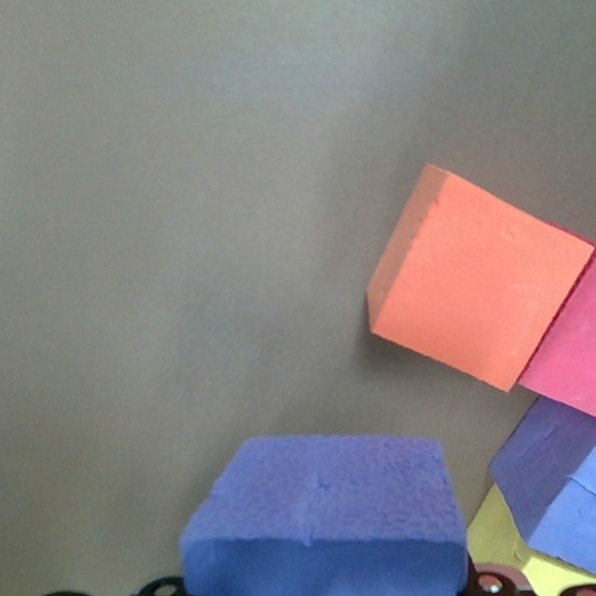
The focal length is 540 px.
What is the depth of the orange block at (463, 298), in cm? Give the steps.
Physical size ≈ 5.9 cm
Opposite edges: (434, 358), (510, 206)
Apparent size = √((510 − 434)² + (358 − 206)²) = 170 px
Depth = focal length × physical size / apparent size = 540 × 5.9 / 170 = 18.7 cm
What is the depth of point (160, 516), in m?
0.288
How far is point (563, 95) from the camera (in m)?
0.226
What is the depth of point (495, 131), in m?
0.230
